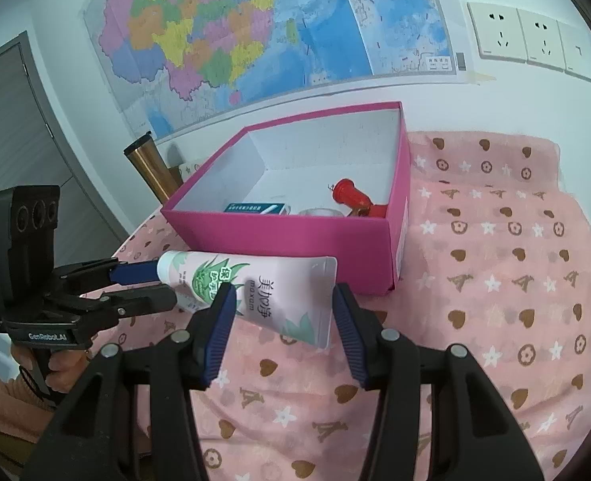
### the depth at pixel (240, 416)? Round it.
18 cm.

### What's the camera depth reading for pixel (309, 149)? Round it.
42 cm.

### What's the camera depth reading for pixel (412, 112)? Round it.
31 cm.

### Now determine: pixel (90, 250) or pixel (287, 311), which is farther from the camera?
Pixel (90, 250).

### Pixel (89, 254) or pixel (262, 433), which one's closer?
Pixel (262, 433).

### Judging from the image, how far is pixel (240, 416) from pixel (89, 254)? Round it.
150 cm.

